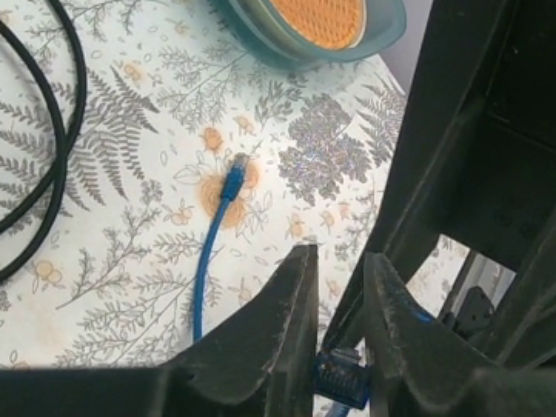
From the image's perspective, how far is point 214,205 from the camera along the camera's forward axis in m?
0.484

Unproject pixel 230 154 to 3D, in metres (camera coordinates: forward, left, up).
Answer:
(0.518, 0.039, 0.046)

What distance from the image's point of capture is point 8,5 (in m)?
0.433

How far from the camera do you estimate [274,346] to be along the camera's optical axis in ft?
0.284

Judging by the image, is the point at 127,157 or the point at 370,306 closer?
the point at 370,306

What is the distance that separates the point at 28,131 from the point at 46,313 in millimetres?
120

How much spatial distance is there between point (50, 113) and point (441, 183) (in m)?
0.312

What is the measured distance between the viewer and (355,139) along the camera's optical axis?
2.135 feet

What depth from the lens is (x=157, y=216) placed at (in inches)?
17.56

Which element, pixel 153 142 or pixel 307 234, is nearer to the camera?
pixel 153 142

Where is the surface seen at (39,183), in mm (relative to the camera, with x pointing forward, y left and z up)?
(392, 147, 16)

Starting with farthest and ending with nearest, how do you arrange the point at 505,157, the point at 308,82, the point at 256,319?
1. the point at 308,82
2. the point at 505,157
3. the point at 256,319

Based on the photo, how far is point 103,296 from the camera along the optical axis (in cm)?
39.6

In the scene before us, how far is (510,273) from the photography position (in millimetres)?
758

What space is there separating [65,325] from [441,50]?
293 millimetres

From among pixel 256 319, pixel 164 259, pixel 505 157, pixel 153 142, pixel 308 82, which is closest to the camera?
pixel 256 319

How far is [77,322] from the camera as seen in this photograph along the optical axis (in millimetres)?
379

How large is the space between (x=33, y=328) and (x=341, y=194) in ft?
1.047

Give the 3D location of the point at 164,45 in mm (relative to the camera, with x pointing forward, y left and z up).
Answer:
(516, 94, 137)

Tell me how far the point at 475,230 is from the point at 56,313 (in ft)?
0.871

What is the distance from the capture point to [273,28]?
556mm

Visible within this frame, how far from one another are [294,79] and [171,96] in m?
0.164

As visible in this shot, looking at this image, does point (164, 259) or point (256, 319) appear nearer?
point (256, 319)
